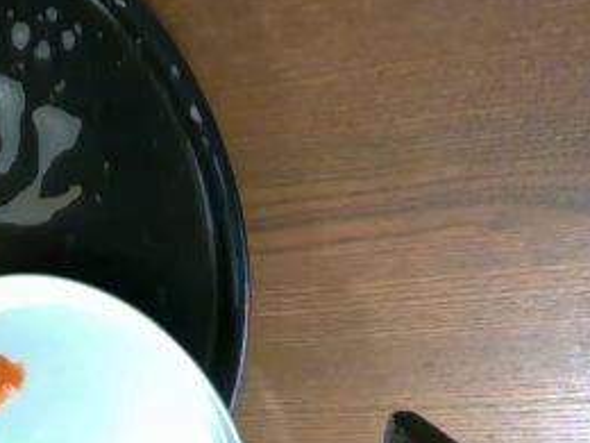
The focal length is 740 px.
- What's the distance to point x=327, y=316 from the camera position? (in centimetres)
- 31.9 centimetres
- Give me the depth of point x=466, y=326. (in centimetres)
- 31.7 centimetres
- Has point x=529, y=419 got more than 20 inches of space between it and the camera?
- No
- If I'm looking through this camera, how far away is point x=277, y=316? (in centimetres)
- 32.0 centimetres
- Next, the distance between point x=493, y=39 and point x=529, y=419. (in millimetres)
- 152 millimetres
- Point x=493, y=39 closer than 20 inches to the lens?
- Yes
